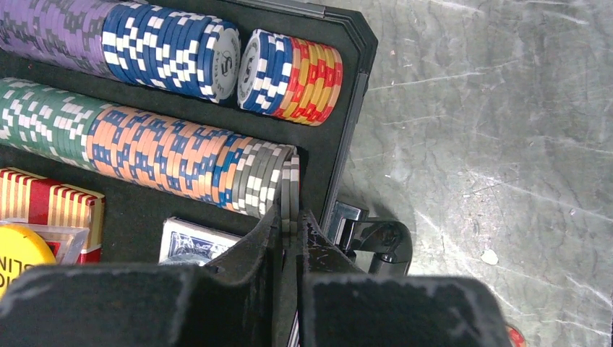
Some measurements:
So how far away from us is point (153, 238) in this picture? Roughly is fine. Don't use digits.
Answer: one hundred seventy-four millimetres
Given 70 millimetres, is point (329, 18) nearer the camera than that?
Answer: no
What's the distance to point (113, 158) from the camera position? Roughly is fine. Don't use digits.
Answer: one hundred fifty-one millimetres
Of point (186, 142) and point (575, 16), which is a longer way from the camera?
Answer: point (575, 16)
what is distance of point (416, 270) to the camera
Roughly is fine. Don't use digits.
Answer: two hundred nine millimetres
Point (456, 82) is how far from the camera? Roughly is fine. Don't use digits.
Answer: one hundred eighty-eight millimetres
Measure the straight-line distance from point (416, 270) to point (456, 82). Roughly is fine. Don't use digits.
Answer: one hundred twenty-three millimetres
